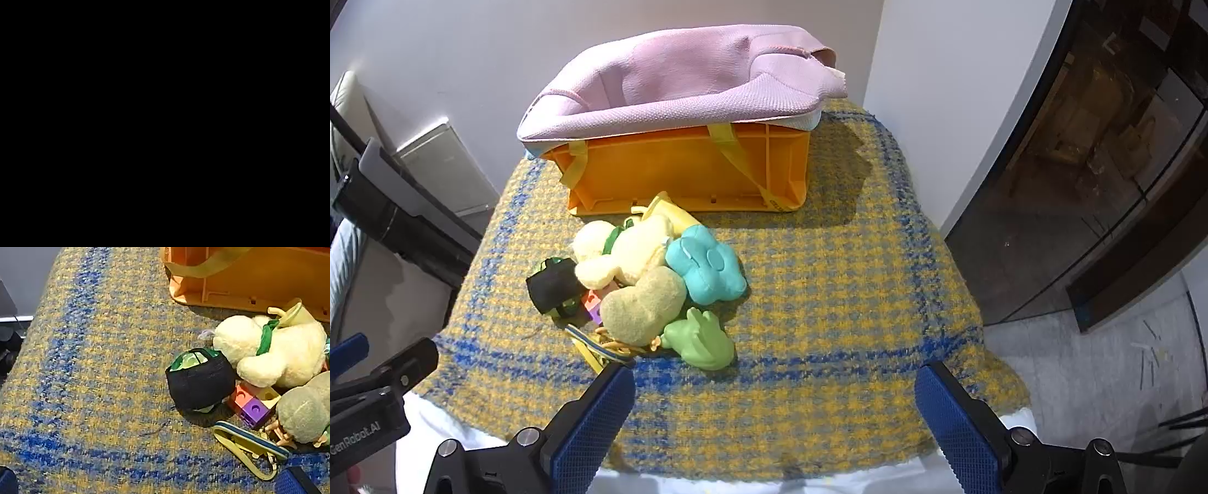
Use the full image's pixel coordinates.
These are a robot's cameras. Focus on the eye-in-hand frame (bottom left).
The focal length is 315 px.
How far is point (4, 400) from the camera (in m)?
0.33
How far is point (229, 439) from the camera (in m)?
0.28
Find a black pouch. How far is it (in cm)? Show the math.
Position in the image: (199, 381)
Edges: (172, 400), (227, 359)
Span in the image = √((227 − 172)² + (400 − 359)²) = 69 px
Actual span ≈ 6.3 cm
Depth = focal length × actual span / span in the image = 315 × 6.3 / 69 = 28.8 cm
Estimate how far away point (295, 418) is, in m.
0.25
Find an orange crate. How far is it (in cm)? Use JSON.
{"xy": [273, 285], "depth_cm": 31.2}
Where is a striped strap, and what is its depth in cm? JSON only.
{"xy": [245, 442], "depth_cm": 27.5}
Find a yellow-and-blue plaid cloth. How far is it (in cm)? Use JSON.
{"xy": [99, 402], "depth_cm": 32.4}
